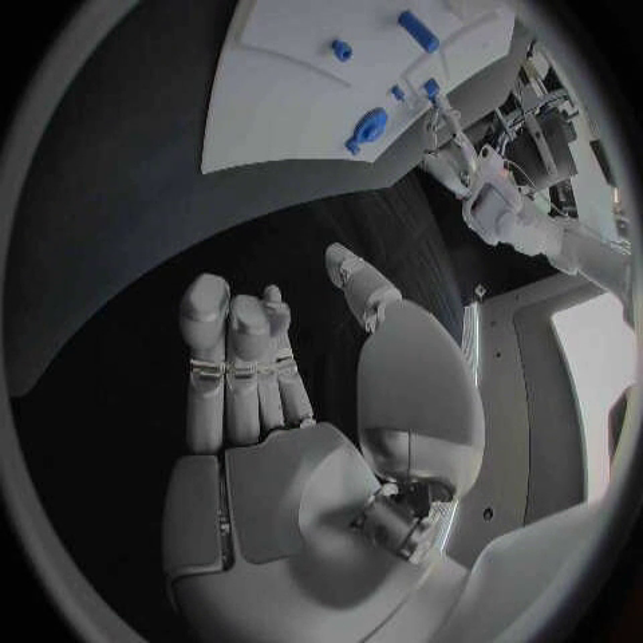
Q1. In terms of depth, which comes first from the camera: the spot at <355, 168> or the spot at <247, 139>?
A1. spot at <247, 139>

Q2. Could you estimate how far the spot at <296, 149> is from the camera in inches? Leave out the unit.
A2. 7.9

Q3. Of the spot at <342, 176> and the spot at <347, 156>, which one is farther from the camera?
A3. spot at <342, 176>

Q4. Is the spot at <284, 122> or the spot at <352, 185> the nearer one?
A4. spot at <284, 122>

